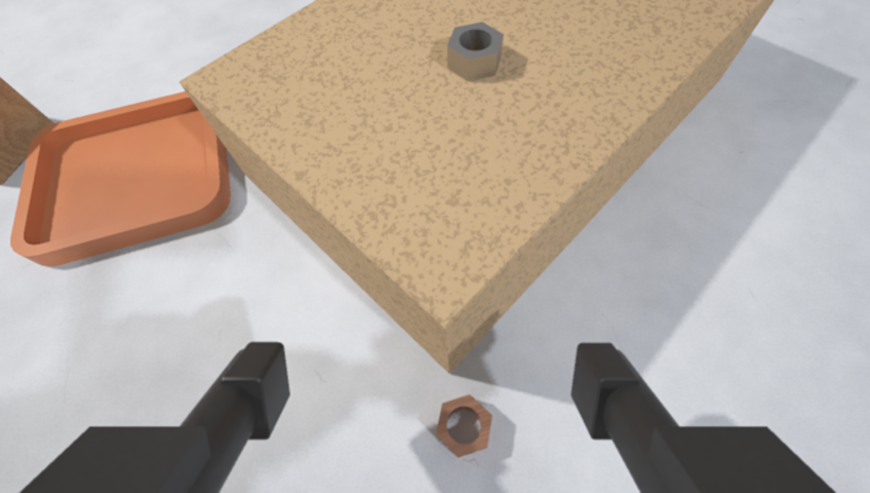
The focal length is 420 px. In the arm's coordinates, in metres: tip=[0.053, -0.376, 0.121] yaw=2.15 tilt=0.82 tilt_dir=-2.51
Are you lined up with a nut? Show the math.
Nut: pixel (468, 406)
Going straight down, the gripper lands at: (437, 395)
Error right in the image ≈ 0.012 m
Error up in the image ≈ -0.005 m
Image right, in the arm's axes = (cos(yaw), sin(yaw)) = (cos(2.15), sin(2.15)) = (-0.547, 0.837)
Image up, in the arm's axes = (-sin(yaw), cos(yaw)) = (-0.837, -0.547)
Move = error right × image right + error up × image up = 0.012 × (-0.547, 0.837) + (-0.005) × (-0.837, -0.547) = (-0.002, 0.013) m
Target = tip + move = (0.053, -0.376) + (-0.002, 0.013) = (0.051, -0.363) m
Distance to move = √((-0.002)² + 0.013²) = 0.013 m
Lined up (within 0.02 m)? 0.013 < 0.02, so yes
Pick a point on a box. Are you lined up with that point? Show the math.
Box: pixel (453, 148)
Going straight down, the gripper lands at: (437, 395)
Error right in the image ≈ 0.008 m
Error up in the image ≈ 0.072 m
Image right, in the arm's axes = (cos(yaw), sin(yaw)) = (cos(2.15), sin(2.15)) = (-0.547, 0.837)
Image up, in the arm's axes = (-sin(yaw), cos(yaw)) = (-0.837, -0.547)
Move = error right × image right + error up × image up = 0.008 × (-0.547, 0.837) + 0.072 × (-0.837, -0.547) = (-0.065, -0.033) m
Target = tip + move = (0.053, -0.376) + (-0.065, -0.033) = (-0.012, -0.409) m
Distance to move = √((-0.065)² + (-0.033)²) = 0.073 m
Lined up (within 0.02 m)? 0.073 ≥ 0.02, so no
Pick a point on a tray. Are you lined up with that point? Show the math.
Tray: pixel (119, 181)
Going straight down, the gripper lands at: (437, 395)
Error right in the image ≈ -0.171 m
Error up in the image ≈ 0.111 m
Image right, in the arm's axes = (cos(yaw), sin(yaw)) = (cos(2.15), sin(2.15)) = (-0.547, 0.837)
Image up, in the arm's axes = (-sin(yaw), cos(yaw)) = (-0.837, -0.547)
Move = error right × image right + error up × image up = -0.171 × (-0.547, 0.837) + 0.111 × (-0.837, -0.547) = (0.001, -0.204) m
Target = tip + move = (0.053, -0.376) + (0.001, -0.204) = (0.054, -0.580) m
Distance to move = √(0.001² + (-0.204)²) = 0.204 m
Lined up (within 0.02 m)? 0.204 ≥ 0.02, so no
